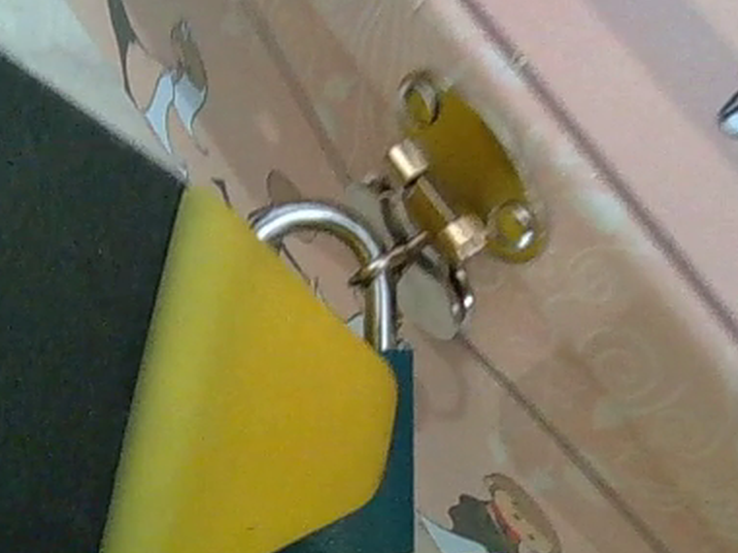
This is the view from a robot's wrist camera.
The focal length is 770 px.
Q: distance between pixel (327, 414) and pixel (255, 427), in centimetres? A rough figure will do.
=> 1 cm
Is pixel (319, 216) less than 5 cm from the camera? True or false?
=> false
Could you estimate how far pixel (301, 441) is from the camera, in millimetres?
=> 68 mm
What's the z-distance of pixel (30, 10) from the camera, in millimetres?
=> 240 mm
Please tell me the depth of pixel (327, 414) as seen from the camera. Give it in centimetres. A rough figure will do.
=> 7 cm
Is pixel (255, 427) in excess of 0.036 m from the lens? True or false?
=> true
